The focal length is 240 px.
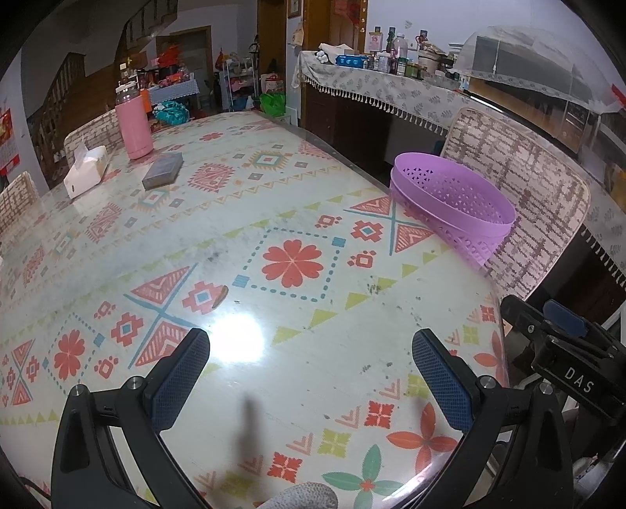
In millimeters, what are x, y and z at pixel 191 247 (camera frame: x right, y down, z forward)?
(-121, -13, 220)

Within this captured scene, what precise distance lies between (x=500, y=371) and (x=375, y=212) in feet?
0.69

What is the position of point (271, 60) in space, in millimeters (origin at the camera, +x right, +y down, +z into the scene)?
(-627, -3106, 2739)

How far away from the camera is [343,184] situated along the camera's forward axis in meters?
0.30

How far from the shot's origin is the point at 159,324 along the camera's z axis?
0.16 m

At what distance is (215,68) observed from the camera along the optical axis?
3.17 m

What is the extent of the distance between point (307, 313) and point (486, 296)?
173mm

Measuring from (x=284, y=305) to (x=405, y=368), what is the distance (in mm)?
101

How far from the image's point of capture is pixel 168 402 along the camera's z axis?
6.2cm

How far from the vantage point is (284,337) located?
0.16m

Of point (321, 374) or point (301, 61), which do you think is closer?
point (321, 374)

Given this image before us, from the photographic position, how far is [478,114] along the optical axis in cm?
40.9

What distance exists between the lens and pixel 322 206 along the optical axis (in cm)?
26.9

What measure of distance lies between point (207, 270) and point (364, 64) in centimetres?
137.2

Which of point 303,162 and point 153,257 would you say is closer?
point 153,257

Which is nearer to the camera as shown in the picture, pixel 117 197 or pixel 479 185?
pixel 117 197

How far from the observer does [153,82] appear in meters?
1.79

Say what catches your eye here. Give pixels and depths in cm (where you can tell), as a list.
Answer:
- patterned table (274, 196): 28.0 cm
- white tissue box (86, 170)
- grey flat box (163, 170): 30.7 cm
- small brown scrap (221, 296): 18.4 cm
- pink bottle (134, 121): 34.5 cm
